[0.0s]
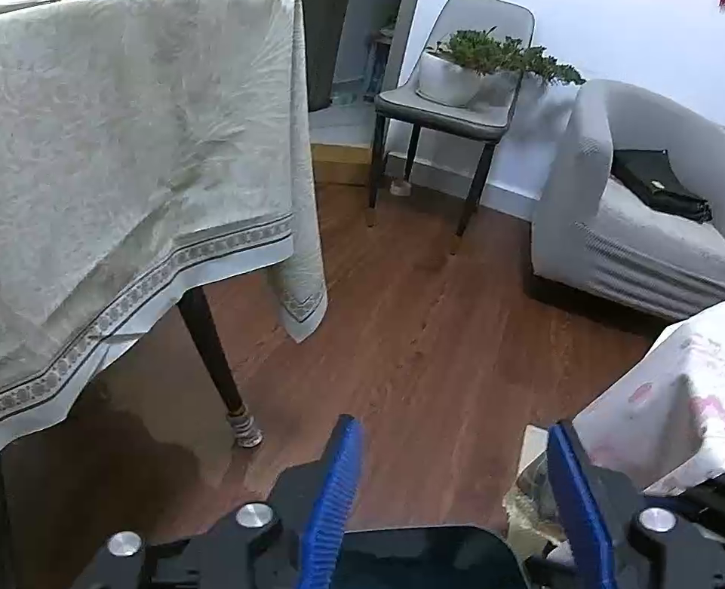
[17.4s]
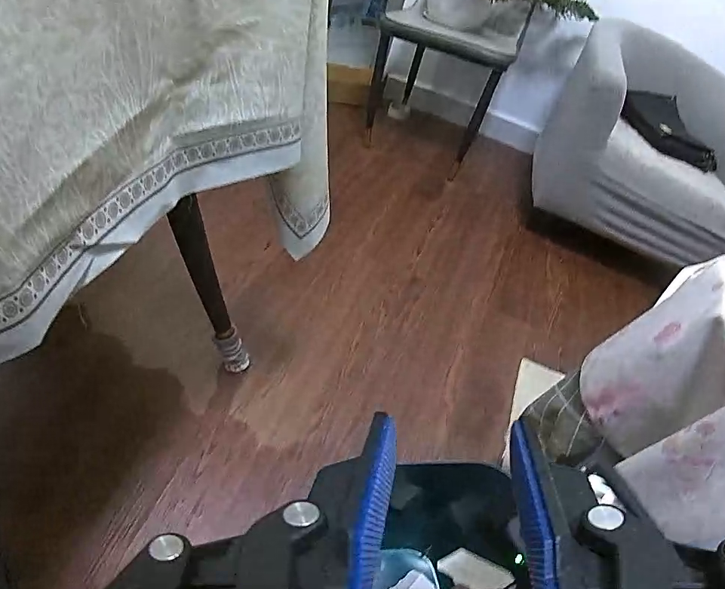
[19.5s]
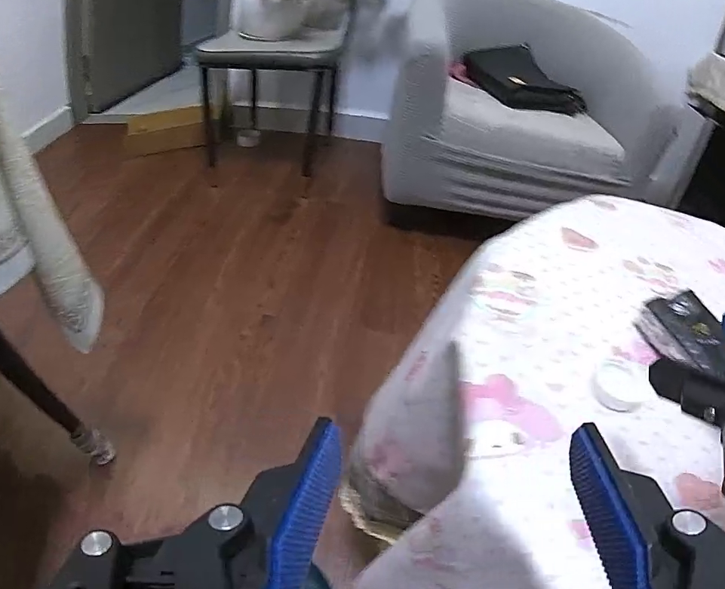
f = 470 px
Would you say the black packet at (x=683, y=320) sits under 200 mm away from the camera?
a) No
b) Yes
a
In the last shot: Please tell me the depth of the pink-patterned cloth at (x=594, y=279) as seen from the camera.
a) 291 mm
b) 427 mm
a
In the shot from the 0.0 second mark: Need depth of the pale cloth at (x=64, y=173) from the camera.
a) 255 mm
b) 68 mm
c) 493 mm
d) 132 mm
a
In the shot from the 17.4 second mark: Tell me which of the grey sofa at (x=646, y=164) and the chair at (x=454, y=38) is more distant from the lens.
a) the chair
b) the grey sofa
a
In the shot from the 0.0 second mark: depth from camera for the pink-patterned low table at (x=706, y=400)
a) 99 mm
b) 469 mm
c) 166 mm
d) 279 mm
d
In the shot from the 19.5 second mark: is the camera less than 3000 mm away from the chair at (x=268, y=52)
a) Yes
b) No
a
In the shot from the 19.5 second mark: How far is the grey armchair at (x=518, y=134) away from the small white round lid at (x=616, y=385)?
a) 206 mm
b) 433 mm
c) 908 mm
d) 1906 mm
c
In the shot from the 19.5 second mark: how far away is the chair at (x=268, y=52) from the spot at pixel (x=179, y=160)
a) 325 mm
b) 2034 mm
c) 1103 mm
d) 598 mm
d
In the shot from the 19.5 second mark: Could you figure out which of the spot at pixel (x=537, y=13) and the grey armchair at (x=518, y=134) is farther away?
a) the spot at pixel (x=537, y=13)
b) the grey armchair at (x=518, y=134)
a
